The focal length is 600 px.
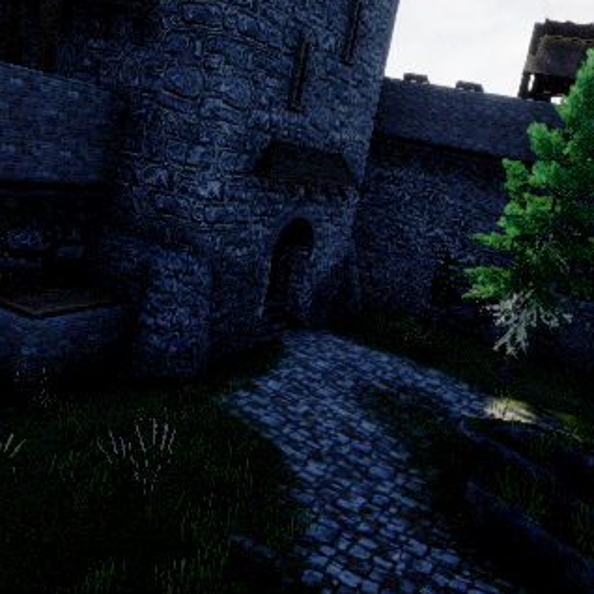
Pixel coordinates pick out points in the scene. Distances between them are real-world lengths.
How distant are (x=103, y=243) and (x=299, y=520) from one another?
10.3 m

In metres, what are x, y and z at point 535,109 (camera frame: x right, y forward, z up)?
(10.09, 23.73, 7.94)

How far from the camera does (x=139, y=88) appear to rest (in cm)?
1649

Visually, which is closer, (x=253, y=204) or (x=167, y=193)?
(x=167, y=193)

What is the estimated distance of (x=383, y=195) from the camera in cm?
2815

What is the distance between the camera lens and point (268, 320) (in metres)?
21.0

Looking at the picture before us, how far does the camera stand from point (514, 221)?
1696 centimetres

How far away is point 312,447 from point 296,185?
9.33 m

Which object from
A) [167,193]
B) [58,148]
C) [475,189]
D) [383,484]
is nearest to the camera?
[383,484]

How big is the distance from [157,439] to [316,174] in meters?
10.3

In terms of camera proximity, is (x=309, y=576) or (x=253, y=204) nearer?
(x=309, y=576)

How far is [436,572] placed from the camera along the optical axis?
956cm

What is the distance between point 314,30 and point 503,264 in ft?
44.4

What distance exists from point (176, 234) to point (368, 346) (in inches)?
323

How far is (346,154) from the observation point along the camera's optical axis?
21954 millimetres

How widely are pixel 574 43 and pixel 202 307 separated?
20.1 meters

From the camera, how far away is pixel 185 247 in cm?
1636

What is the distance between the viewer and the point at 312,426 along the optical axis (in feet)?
46.5

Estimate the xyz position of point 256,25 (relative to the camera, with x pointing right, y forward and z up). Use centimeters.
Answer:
(-100, 1544, 712)

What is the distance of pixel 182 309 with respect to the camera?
15782 millimetres

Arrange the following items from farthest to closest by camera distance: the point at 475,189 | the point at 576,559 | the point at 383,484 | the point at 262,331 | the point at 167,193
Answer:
the point at 475,189 → the point at 262,331 → the point at 167,193 → the point at 383,484 → the point at 576,559

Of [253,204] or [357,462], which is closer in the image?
[357,462]

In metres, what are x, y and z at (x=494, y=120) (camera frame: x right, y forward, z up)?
(8.60, 24.64, 7.68)
